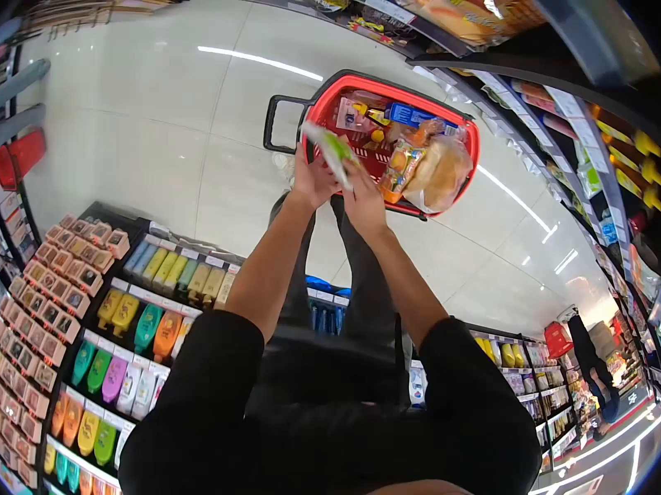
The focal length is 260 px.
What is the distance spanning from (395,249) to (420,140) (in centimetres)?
29.5

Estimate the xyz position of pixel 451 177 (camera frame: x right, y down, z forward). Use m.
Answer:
(0.293, -0.169, 0.548)

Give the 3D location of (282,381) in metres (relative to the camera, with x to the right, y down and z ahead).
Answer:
(-0.090, 0.260, 0.439)

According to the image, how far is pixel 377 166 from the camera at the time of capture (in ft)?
2.837

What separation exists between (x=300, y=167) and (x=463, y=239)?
1.227 m

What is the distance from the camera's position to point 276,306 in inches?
14.56

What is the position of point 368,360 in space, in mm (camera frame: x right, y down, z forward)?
(81, 232, 484)

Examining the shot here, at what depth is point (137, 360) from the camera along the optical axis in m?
0.652

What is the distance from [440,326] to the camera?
381mm

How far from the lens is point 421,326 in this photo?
40.8 centimetres

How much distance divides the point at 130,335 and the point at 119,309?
0.133 metres

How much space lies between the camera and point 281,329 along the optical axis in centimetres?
49.9

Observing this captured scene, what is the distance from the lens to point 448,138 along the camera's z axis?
537 mm

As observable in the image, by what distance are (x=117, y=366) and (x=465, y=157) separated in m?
1.284

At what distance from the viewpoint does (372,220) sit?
441 mm

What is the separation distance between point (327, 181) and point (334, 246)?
1007 millimetres

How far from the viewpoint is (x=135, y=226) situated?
3.320ft
